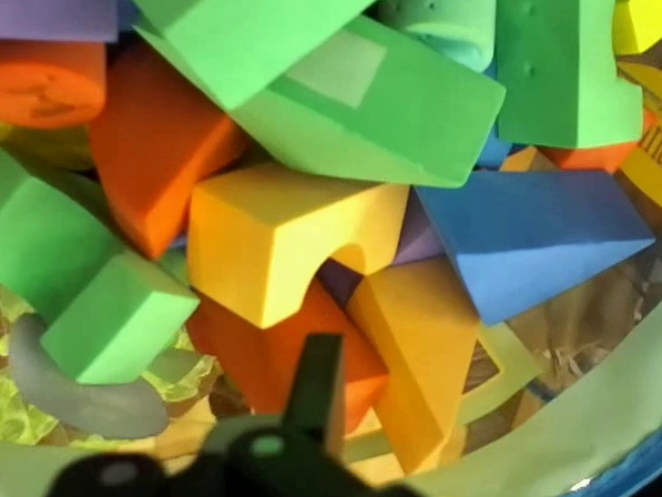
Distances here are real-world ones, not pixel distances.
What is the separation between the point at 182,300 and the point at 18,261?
0.057 m

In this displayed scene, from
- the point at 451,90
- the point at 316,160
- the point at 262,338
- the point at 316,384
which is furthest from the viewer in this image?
the point at 262,338

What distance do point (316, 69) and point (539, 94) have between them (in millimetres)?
92

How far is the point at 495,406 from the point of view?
14.20 inches

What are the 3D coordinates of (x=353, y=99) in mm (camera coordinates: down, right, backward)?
(-44, 7, -245)

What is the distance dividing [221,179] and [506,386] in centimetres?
16.6

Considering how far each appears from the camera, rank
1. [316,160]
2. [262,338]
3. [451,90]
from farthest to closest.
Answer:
[262,338]
[316,160]
[451,90]

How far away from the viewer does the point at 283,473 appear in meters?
0.108

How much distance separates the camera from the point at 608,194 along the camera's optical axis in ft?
1.140

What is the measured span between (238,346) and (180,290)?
5.5cm

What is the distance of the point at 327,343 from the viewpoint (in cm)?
14.8

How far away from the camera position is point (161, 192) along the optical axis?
10.52 inches

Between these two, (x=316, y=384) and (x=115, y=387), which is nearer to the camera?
(x=316, y=384)

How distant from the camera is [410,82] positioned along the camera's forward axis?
0.247 metres

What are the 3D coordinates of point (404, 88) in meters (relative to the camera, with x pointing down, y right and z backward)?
(-0.048, 0.022, -0.246)

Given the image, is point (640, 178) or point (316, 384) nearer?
point (316, 384)

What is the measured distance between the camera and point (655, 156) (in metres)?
0.348

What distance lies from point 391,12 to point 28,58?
4.18 inches

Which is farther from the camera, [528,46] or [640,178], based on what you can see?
[640,178]

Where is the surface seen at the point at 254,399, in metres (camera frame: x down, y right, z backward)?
(0.062, -0.031, -0.334)

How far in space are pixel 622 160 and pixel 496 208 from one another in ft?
0.285

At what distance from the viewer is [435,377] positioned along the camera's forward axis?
326 mm

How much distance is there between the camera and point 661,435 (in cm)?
31.4
